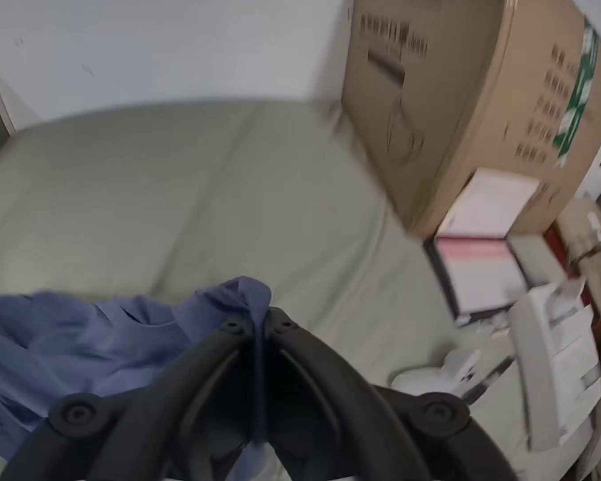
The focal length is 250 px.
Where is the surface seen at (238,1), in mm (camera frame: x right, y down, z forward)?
(-149, -699, 500)

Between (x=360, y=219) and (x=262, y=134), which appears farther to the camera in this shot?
(x=262, y=134)

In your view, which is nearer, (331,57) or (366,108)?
(366,108)

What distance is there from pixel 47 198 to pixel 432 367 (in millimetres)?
793

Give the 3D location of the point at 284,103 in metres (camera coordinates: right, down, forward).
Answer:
(-0.041, -0.443, 0.740)

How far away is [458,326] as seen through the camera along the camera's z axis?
345 millimetres

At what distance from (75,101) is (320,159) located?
97.3 centimetres

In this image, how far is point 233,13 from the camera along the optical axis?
0.53 m

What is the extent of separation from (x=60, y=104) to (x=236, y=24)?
0.79 meters

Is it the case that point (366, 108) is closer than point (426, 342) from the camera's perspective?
No

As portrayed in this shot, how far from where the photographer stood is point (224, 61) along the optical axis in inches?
25.40

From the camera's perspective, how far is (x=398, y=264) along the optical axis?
0.40 metres

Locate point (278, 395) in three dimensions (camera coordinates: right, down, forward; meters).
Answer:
(-0.006, 0.059, 0.086)

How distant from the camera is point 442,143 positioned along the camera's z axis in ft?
1.10

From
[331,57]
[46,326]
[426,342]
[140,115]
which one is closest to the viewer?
[46,326]

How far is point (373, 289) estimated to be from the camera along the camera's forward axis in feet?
1.21

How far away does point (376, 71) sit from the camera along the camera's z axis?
507 mm

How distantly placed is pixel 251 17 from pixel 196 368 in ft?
2.81

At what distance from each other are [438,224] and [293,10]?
715 mm

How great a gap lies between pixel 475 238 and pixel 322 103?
0.63 m

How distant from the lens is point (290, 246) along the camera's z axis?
1.297ft

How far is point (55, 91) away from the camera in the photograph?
53.6 cm

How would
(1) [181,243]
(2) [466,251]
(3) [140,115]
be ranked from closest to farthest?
(1) [181,243], (2) [466,251], (3) [140,115]
